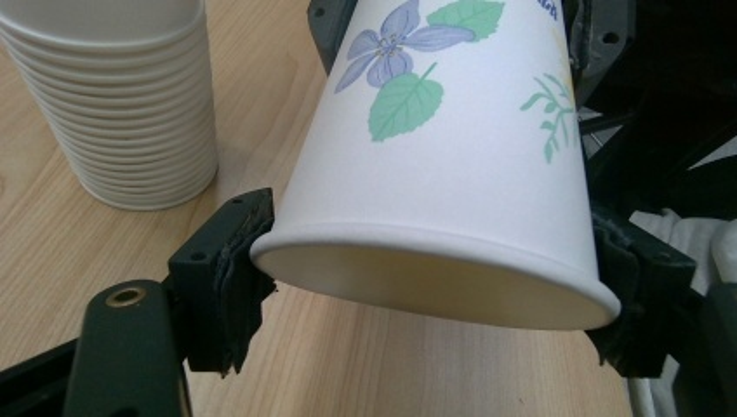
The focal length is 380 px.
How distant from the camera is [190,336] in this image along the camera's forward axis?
0.237 feet

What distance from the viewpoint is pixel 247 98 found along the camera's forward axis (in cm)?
27.0

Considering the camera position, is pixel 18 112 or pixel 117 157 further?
pixel 18 112

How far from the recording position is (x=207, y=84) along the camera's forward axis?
177 mm

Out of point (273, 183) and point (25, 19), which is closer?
point (25, 19)

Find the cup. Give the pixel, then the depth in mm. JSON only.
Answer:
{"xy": [452, 138], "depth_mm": 59}

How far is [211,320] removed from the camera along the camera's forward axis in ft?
0.233

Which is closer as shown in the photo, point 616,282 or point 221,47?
point 616,282

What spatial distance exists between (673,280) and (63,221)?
0.782 feet

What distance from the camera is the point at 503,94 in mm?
62

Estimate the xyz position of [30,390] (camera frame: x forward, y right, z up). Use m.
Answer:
(0.059, -0.053, -0.029)

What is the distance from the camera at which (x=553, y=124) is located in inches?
2.55

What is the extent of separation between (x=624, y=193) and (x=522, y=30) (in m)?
0.358

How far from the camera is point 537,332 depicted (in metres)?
0.213

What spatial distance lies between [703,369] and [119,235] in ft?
0.725

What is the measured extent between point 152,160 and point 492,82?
0.545 feet

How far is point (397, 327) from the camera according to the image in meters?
0.194

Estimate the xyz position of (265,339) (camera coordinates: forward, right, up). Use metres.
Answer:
(0.176, -0.048, -0.061)
